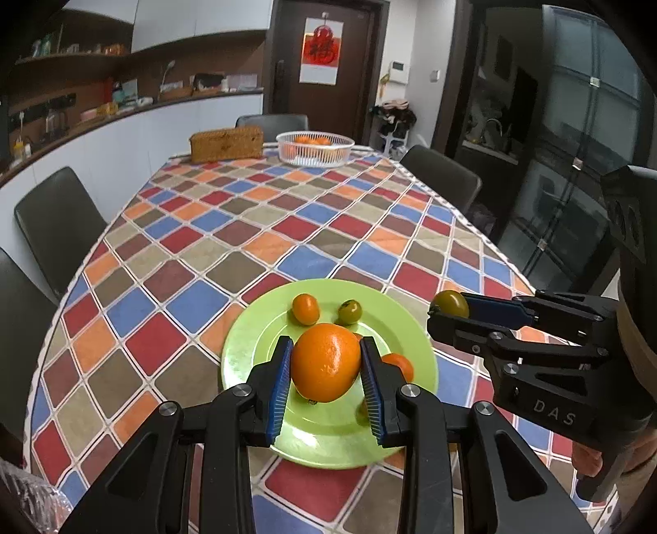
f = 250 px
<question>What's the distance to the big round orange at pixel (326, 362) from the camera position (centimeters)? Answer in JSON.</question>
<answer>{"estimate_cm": 10.1}</answer>
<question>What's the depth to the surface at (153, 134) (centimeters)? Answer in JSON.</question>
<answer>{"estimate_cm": 129.4}</answer>
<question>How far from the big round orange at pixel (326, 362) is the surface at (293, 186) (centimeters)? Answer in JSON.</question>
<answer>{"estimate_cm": 56.3}</answer>
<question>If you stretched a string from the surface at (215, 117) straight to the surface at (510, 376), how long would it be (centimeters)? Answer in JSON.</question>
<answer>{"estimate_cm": 197.0}</answer>
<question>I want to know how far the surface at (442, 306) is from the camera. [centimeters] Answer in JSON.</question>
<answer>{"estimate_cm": 14.5}</answer>
